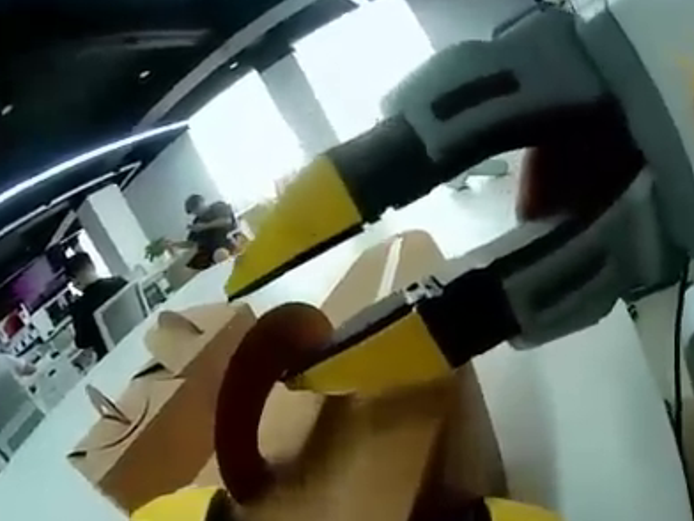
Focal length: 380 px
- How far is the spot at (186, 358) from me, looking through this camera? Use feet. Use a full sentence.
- The camera depth at the spot at (186, 358) is 0.8 feet.
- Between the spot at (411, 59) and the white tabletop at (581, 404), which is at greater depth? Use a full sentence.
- Comparing how far the spot at (411, 59) and the white tabletop at (581, 404) are from the camera, the farther is the spot at (411, 59).
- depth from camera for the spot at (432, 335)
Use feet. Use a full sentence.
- From the viewpoint of this photo, the spot at (432, 335) is 0.3 feet away.
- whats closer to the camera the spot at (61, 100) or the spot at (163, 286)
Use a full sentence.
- Between the spot at (61, 100) and the spot at (163, 286), the lens is nearest to the spot at (61, 100).
